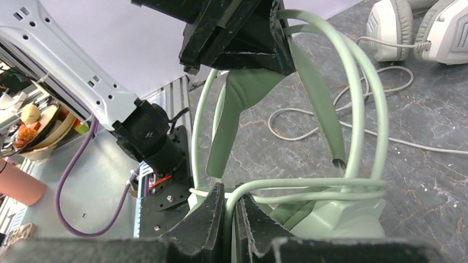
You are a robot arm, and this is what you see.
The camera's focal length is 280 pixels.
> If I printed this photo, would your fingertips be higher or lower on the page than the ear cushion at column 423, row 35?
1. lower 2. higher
1
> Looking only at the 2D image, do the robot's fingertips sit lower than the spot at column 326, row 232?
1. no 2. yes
1
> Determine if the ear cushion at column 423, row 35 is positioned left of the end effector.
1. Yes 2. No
2
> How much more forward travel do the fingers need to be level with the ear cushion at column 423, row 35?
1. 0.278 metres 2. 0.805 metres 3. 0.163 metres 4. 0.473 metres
1
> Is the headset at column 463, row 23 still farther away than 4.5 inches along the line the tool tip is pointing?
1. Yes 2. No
1
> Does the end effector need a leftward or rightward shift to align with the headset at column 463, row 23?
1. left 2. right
2
